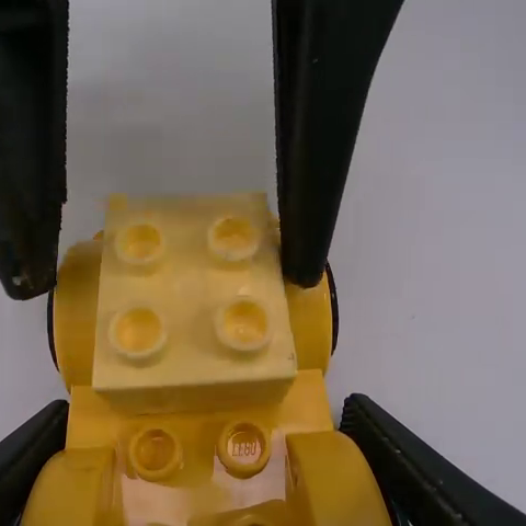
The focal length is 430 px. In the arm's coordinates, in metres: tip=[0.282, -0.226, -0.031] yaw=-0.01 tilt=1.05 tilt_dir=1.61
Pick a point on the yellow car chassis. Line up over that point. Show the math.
Yellow car chassis: at (312, 407)
Going straight down, the gripper lands at: (208, 422)
Offset right in the picture: about 0.021 m
Offset up in the picture: about -0.001 m
Picture right, in the arm's axes = (cos(yaw), sin(yaw)) = (cos(-0.01), sin(-0.01)) = (1.000, -0.010)
Picture up, in the arm's axes = (-sin(yaw), cos(yaw)) = (0.010, 1.000)
Move = offset right * picture right + offset up * picture up = 0.021 * (1.000, -0.010) + (-0.001) * (0.010, 1.000) = (0.021, -0.001) m
New position = tip + move = (0.282, -0.226) + (0.021, -0.001) = (0.303, -0.227) m
Length of the move = sqrt(0.021^2 + (-0.001)^2) = 0.021 m
Lined up already (within 0.02 m)? 0.021 >= 0.02, so no
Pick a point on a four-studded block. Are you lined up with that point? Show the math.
Four-studded block: at (194, 329)
Going straight down, the gripper lands at: (208, 422)
Offset right in the picture: about 0.000 m
Offset up in the picture: about 0.009 m
Picture right, in the arm's axes = (cos(yaw), sin(yaw)) = (cos(-0.01), sin(-0.01)) = (1.000, -0.010)
Picture up, in the arm's axes = (-sin(yaw), cos(yaw)) = (0.010, 1.000)
Move = offset right * picture right + offset up * picture up = 0.000 * (1.000, -0.010) + 0.009 * (0.010, 1.000) = (0.000, 0.009) m
New position = tip + move = (0.282, -0.226) + (0.000, 0.009) = (0.282, -0.217) m
Length of the move = sqrt(0.000^2 + 0.009^2) = 0.009 m
Lined up (within 0.02 m)? 0.009 < 0.02, so yes
